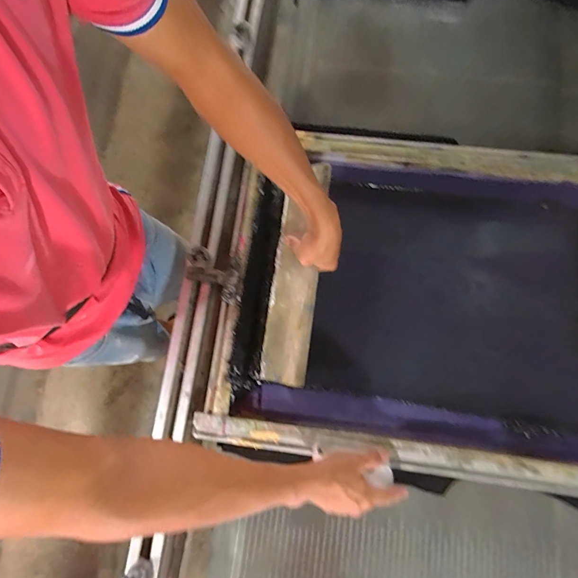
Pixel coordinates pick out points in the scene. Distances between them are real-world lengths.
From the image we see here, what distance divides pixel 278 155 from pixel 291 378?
1.051 feet

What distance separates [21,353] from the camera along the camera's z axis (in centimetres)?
45.1

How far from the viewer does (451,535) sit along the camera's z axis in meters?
0.524

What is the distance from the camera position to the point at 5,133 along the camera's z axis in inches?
8.50

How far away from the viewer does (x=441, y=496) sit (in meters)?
0.538

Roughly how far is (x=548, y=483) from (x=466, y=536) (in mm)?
146

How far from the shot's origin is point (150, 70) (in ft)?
4.454

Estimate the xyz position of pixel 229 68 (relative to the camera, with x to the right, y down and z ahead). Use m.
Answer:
(-0.066, -0.240, 0.378)

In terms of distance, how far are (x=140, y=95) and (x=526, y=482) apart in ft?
5.477

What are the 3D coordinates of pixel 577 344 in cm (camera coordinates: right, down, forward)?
(45.8, 8.9, 55.3)

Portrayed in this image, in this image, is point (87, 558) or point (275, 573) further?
point (87, 558)

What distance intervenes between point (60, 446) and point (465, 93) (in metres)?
0.907

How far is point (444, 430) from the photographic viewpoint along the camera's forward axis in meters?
0.558

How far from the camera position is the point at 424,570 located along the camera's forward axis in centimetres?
52.0

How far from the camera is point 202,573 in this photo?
1.017 m

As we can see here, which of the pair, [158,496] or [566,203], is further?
[566,203]

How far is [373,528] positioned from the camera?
522 millimetres

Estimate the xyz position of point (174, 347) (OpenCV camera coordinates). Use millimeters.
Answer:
(-196, 100, 578)

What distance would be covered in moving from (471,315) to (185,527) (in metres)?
0.537

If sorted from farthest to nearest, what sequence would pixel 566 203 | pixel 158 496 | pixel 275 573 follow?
pixel 566 203, pixel 275 573, pixel 158 496

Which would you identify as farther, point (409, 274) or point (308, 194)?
point (409, 274)

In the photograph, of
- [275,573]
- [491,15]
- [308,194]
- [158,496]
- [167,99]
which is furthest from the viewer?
[167,99]

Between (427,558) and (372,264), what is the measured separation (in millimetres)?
490
